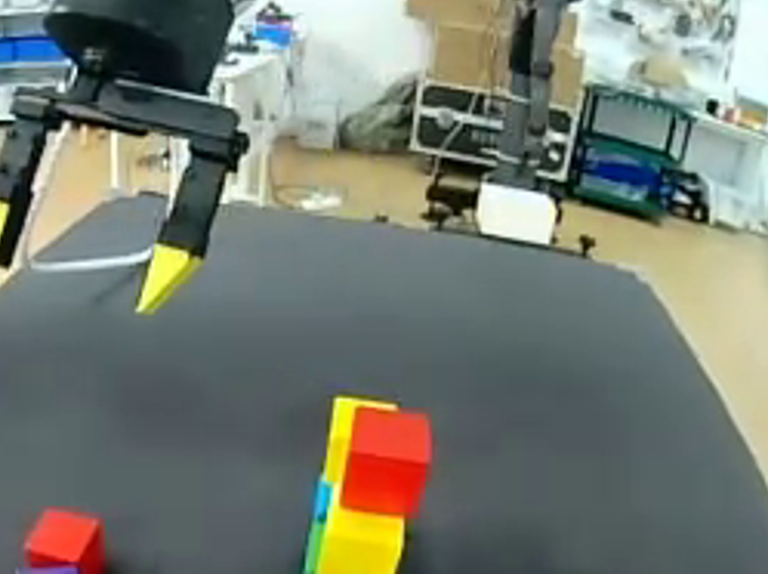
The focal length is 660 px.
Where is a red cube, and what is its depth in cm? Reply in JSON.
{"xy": [390, 455], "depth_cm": 23.6}
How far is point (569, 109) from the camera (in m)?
3.493
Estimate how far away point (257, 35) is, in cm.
297.8
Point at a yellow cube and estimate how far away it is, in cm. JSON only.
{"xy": [362, 553], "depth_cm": 24.4}
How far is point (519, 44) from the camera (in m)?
2.265
